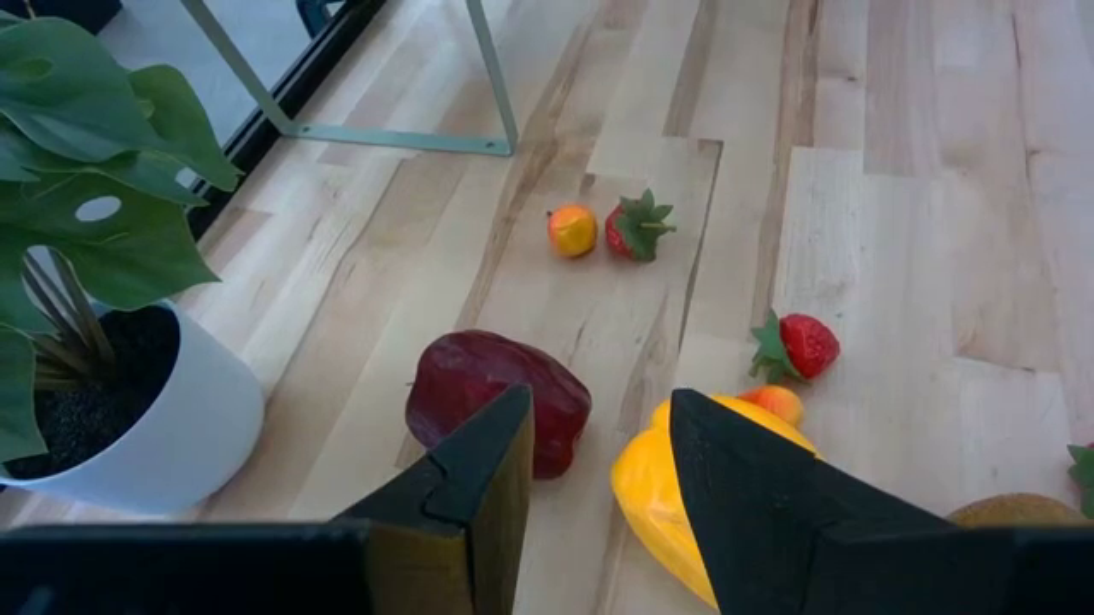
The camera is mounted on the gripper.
Prompt: Suppose the yellow pepper at (643, 470) gets packed so it sits right over the maroon fruit at (472, 361). In the photo, does the yellow pepper at (643, 470) move right or left?
Response: left

Prompt: If this photo were mirrored horizontally, would the maroon fruit at (472, 361) appear to the right or left of the yellow pepper at (643, 470)?
Response: right

Prompt: Pulled directly away from the camera, would the yellow fruit at (571, 222) lead the way ahead of the yellow pepper at (643, 470)?
Response: yes

Prompt: If you rotated this photo by 180 degrees, would the yellow fruit at (571, 222) be the higher of the two, compared with the maroon fruit at (472, 361)?
Response: no

